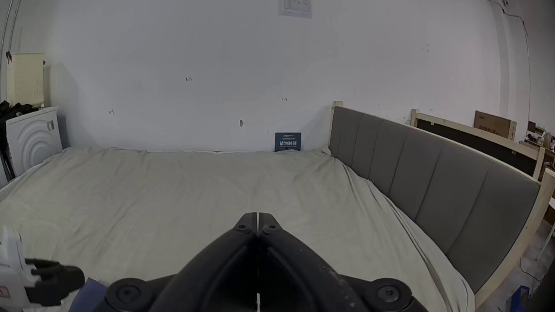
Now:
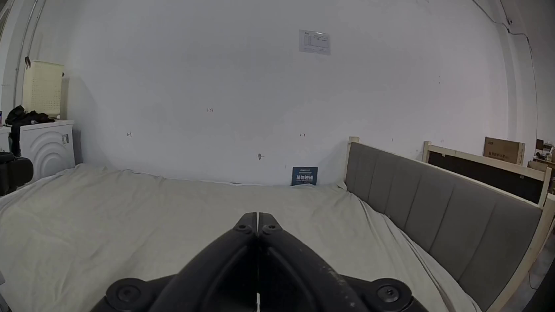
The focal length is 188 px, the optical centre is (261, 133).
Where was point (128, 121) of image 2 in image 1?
[109, 99]
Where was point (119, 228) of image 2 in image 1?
[101, 203]
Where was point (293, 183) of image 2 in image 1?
[276, 149]
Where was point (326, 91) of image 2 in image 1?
[308, 55]
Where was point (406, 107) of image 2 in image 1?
[393, 72]
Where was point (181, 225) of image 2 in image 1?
[161, 195]
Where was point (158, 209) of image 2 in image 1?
[139, 182]
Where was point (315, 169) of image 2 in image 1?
[298, 135]
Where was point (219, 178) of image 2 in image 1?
[202, 147]
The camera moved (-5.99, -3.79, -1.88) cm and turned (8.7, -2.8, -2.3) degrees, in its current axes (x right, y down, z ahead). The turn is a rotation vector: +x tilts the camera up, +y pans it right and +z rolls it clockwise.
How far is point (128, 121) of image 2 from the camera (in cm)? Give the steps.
In image 1: (109, 99)
Lens distortion: too large to triangulate
Depth by eye ≈ 117.3 cm
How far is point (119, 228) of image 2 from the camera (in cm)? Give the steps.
In image 1: (101, 203)
Lens distortion: too large to triangulate
Depth by eye ≈ 51.1 cm
